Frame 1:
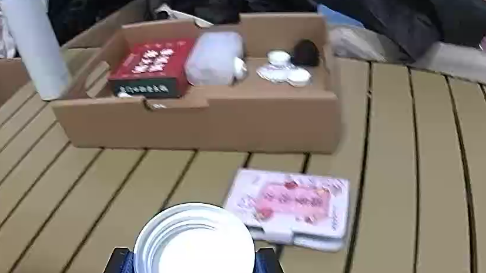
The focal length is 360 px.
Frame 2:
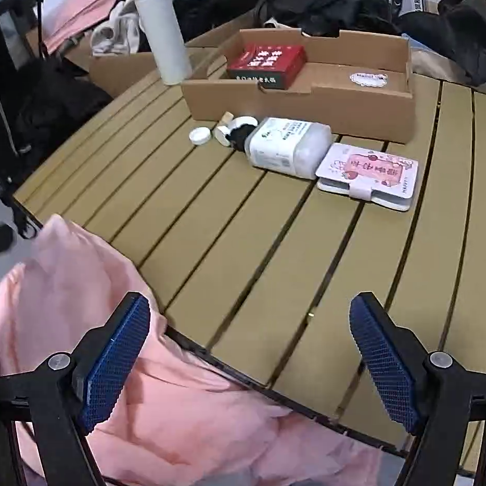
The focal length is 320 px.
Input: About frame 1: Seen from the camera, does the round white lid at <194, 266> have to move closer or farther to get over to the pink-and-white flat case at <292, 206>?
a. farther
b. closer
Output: a
